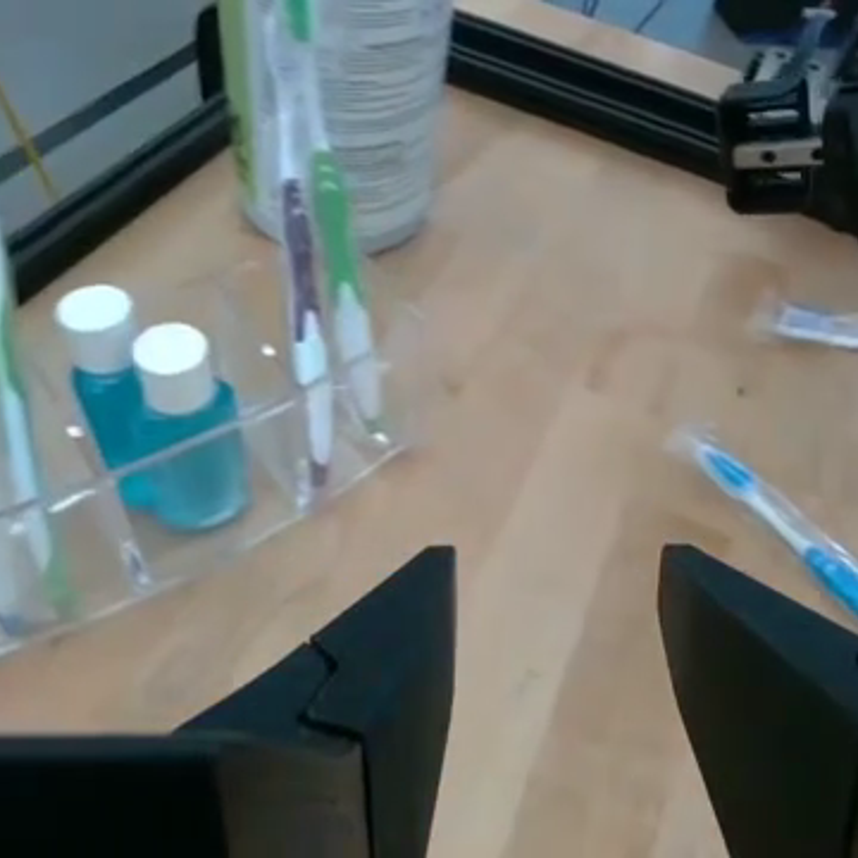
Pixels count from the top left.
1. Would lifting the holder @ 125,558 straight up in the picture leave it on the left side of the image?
yes
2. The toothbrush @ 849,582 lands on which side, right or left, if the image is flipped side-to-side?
left
